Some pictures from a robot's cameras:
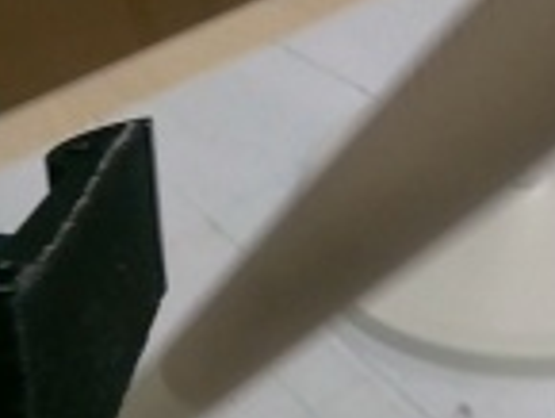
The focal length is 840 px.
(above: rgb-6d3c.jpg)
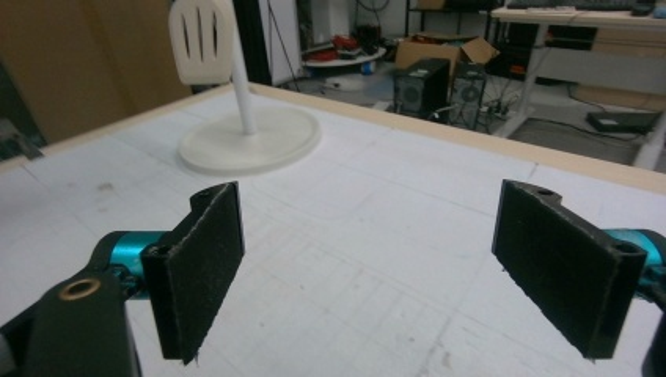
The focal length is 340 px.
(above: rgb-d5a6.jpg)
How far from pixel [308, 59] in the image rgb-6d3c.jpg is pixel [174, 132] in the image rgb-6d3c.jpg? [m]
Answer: 0.10 m.
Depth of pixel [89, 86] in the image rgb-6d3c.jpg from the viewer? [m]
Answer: 0.58 m.
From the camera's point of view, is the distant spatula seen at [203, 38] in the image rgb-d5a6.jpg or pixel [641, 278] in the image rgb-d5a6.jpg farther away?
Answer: The distant spatula seen at [203, 38] in the image rgb-d5a6.jpg.
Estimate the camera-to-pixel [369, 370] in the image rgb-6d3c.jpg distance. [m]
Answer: 0.33 m.
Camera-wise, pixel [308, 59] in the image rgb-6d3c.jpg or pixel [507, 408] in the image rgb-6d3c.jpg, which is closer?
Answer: Pixel [507, 408] in the image rgb-6d3c.jpg.
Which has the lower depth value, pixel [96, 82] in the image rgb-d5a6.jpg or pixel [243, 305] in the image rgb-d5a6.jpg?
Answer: Pixel [243, 305] in the image rgb-d5a6.jpg.
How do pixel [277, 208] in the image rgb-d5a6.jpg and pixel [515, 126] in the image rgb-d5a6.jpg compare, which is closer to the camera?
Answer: Pixel [277, 208] in the image rgb-d5a6.jpg.
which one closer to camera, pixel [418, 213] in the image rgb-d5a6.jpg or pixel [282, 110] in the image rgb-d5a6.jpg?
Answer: Pixel [418, 213] in the image rgb-d5a6.jpg.
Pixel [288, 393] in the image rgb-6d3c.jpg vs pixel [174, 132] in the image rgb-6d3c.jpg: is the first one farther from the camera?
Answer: No.
